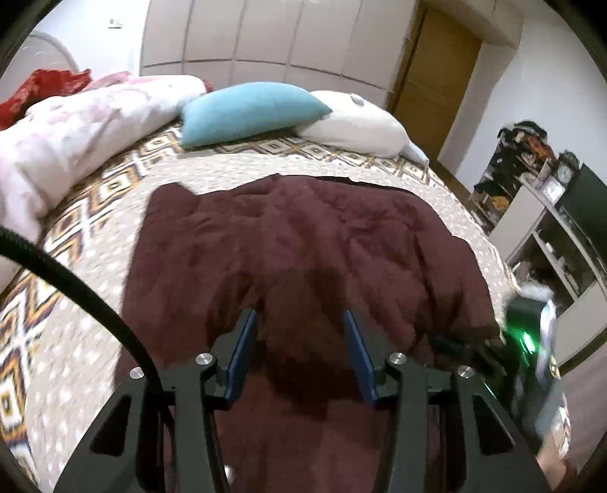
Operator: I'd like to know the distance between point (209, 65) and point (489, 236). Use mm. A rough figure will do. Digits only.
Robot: 2591
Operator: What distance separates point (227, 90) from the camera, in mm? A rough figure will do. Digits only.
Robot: 546
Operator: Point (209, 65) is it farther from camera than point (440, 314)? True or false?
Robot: True.
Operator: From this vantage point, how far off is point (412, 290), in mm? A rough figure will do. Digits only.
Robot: 202
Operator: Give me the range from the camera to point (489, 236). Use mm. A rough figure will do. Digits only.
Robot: 1398
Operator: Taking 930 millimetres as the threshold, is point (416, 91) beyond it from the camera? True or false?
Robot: True.
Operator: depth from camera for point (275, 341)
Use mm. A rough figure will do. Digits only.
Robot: 183
